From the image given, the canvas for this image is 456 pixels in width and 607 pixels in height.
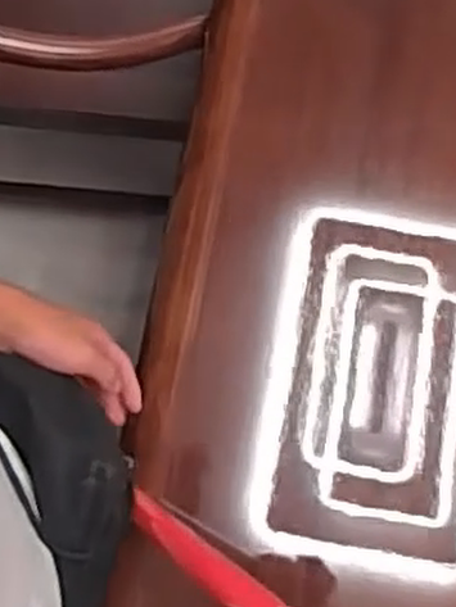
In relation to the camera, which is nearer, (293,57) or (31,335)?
(31,335)

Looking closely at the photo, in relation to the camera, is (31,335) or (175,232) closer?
(31,335)

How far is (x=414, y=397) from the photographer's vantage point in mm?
2602

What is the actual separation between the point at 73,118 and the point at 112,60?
274 millimetres

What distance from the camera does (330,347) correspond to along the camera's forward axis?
2.613 m

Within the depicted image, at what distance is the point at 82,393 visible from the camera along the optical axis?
25.98 inches

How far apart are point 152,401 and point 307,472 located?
1.932 meters

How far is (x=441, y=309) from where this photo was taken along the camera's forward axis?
2.546 meters

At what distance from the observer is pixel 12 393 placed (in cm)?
64.1

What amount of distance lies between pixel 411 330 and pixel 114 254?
0.981 metres

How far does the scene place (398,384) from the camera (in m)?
2.597

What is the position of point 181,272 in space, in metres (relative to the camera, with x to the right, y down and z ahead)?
(-0.040, -0.028, 0.780)

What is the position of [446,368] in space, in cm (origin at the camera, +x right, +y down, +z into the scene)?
(60.6, 17.3, 256.5)

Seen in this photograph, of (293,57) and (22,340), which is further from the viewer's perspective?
(293,57)

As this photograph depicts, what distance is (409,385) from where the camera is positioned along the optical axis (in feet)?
8.529

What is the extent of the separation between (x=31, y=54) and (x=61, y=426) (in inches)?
14.18

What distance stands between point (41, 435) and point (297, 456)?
205.1 cm

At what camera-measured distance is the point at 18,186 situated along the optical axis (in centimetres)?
139.9

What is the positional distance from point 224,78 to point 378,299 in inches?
71.47

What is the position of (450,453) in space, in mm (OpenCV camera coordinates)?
(618, 407, 2606)

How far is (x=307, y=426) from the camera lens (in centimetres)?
260.1
